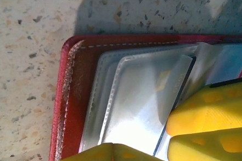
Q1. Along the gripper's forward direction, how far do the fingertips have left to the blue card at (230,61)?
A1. 6.7 centimeters

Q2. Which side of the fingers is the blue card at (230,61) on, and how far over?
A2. Right by 7.9 centimeters

